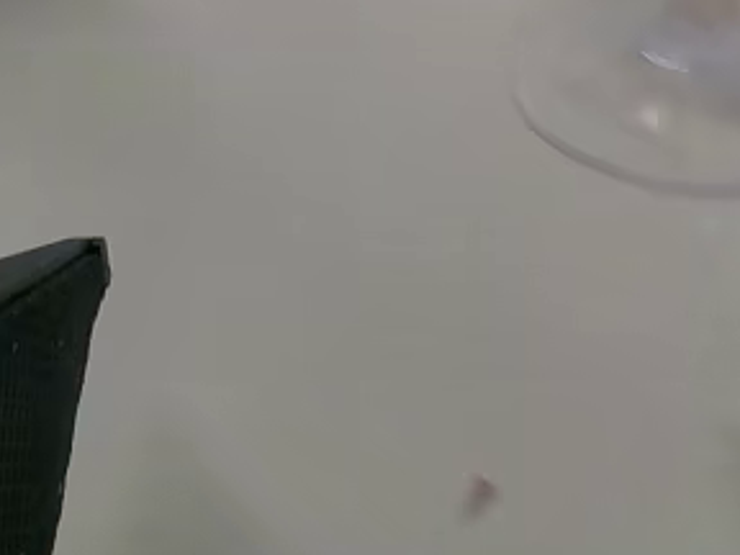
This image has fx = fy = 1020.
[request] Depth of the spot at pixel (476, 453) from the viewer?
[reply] ~13.9 centimetres
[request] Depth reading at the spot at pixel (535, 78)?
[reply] ~20.3 centimetres
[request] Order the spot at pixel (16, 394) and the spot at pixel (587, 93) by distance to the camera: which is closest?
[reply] The spot at pixel (16, 394)
